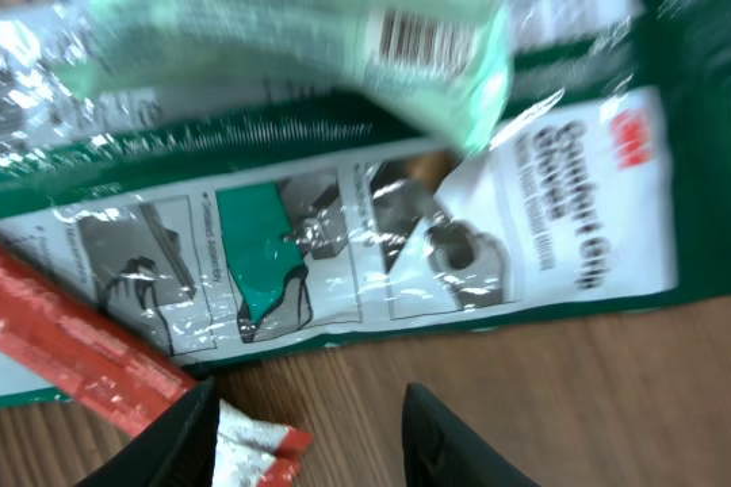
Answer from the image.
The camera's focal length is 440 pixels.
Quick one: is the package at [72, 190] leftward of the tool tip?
yep
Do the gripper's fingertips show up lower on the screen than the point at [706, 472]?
nope
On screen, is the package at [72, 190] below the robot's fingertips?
nope
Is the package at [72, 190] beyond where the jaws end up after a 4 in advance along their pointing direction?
nope
